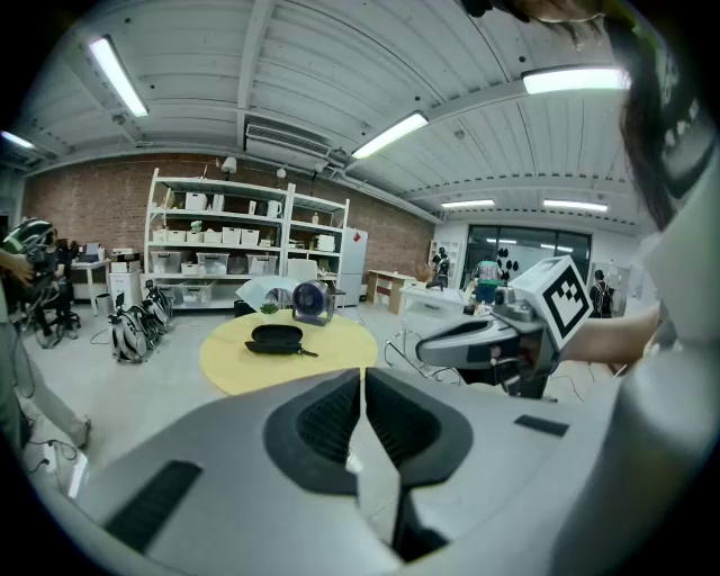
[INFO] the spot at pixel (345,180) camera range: 2.97 m.
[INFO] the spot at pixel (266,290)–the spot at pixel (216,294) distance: 1.63 m.
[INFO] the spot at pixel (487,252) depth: 4.26 m.
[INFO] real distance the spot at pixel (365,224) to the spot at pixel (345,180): 1.10 m.
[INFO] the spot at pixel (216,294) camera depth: 2.26 m.
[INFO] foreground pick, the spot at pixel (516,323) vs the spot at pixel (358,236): The spot at pixel (516,323).
